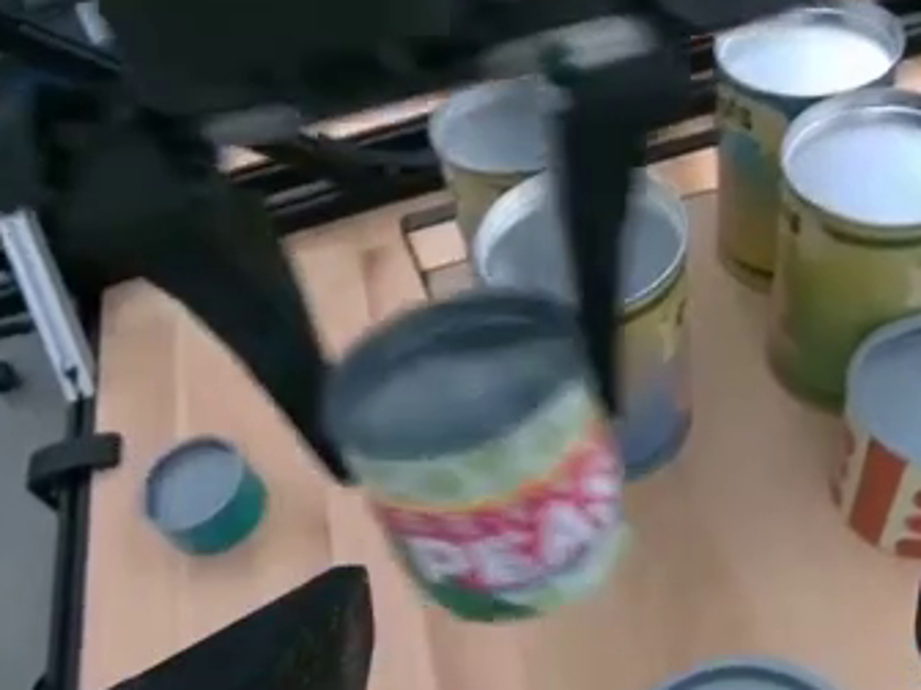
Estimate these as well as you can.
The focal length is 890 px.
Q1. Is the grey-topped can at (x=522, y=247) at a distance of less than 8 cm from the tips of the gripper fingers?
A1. No

